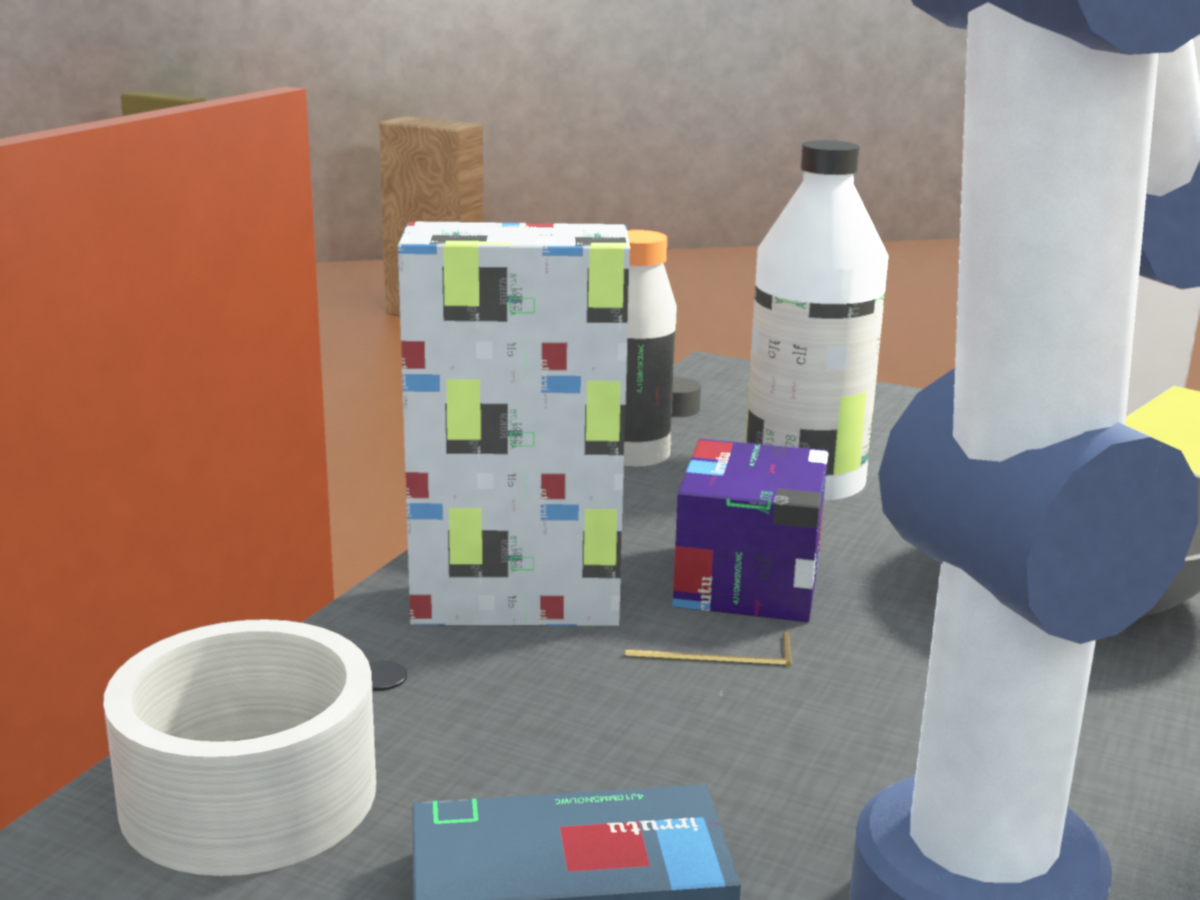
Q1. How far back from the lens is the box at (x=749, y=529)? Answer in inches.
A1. From where the picture was taken, the box at (x=749, y=529) is about 25.7 inches away.

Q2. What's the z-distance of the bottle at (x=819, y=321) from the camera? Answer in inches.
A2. Measured from the camera, the bottle at (x=819, y=321) is 29.8 inches away.

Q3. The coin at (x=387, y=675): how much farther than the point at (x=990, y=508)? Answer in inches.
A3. Measured from the camera, the coin at (x=387, y=675) sits behind the point at (x=990, y=508) by 8.6 inches.

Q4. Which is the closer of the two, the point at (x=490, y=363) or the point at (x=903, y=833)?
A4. Of the point at (x=903, y=833) and the point at (x=490, y=363), the one nearer the lens is the point at (x=903, y=833).

